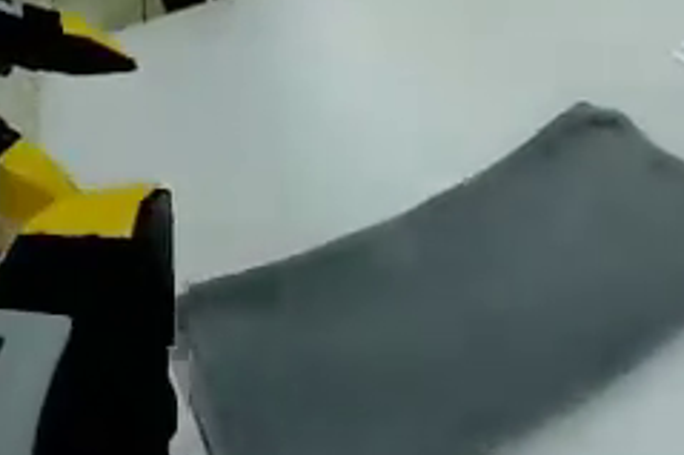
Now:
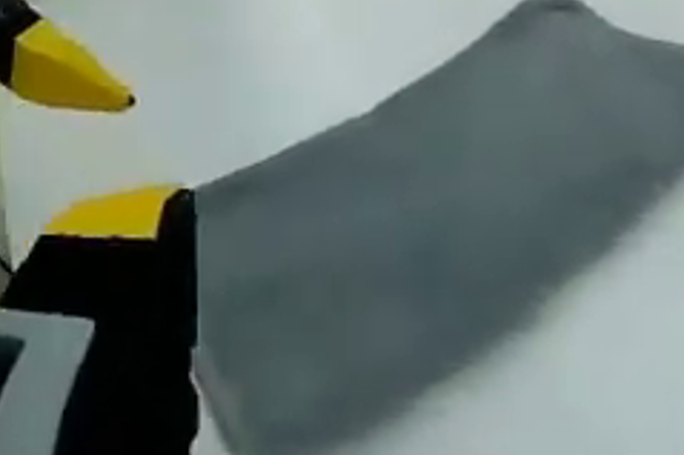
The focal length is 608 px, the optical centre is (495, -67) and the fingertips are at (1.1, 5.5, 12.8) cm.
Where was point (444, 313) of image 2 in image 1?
[452, 422]
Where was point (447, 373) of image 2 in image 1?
out of view
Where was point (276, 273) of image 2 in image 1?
[285, 374]
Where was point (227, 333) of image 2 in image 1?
[232, 426]
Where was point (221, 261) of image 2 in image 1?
[229, 355]
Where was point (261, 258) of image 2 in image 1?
[270, 359]
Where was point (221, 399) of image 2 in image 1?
out of view
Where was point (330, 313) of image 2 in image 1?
[336, 417]
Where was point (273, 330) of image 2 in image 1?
[279, 427]
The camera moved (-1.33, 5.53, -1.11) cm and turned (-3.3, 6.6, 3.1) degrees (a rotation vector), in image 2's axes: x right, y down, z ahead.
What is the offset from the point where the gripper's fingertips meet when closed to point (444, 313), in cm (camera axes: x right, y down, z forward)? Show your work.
In image 1: (452, 422)
Lens distortion: too large to triangulate
Depth by eye ≈ 25.4 cm
Right of the camera ≈ -2.5 cm
Down from the camera ≈ 18.6 cm
Offset = (right, down, depth) - fingertips = (-2.5, 18.6, 25.4) - (1.1, 5.5, 12.8) = (-3.6, 13.1, 12.6) cm
Would closing now pinch that exact spot? no
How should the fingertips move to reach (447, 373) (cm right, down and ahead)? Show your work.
In image 1: out of view, so can't triangulate
Depth by eye ≈ 22.3 cm
Right of the camera ≈ -2.2 cm
Down from the camera ≈ 20.1 cm
Offset = (right, down, depth) - fingertips = (-2.2, 20.1, 22.3) - (1.1, 5.5, 12.8) = (-3.3, 14.6, 9.5) cm
Would closing now pinch that exact spot? no
